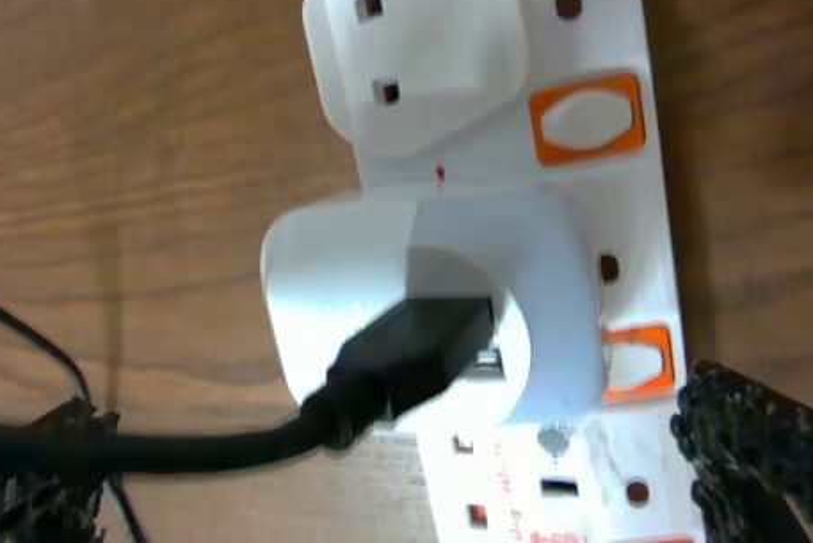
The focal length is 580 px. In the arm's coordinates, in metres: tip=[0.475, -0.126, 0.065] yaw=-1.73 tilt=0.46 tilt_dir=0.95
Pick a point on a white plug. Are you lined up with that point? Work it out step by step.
White plug: at (411, 6)
Spot straight below the gripper: (478, 287)
Offset right in the picture ≈ -0.009 m
Offset up in the picture ≈ 0.071 m
Picture right, in the arm's axes = (cos(yaw), sin(yaw)) = (cos(-1.73), sin(-1.73)) = (-0.159, -0.987)
Picture up, in the arm's axes = (-sin(yaw), cos(yaw)) = (0.987, -0.159)
Move = offset right * picture right + offset up * picture up = -0.009 * (-0.159, -0.987) + 0.071 * (0.987, -0.159) = (0.072, -0.002) m
Target = tip + move = (0.475, -0.126) + (0.072, -0.002) = (0.547, -0.128) m
Distance to move = sqrt(0.072^2 + (-0.002)^2) = 0.072 m
Lined up (within 0.02 m)? 0.072 >= 0.02, so no
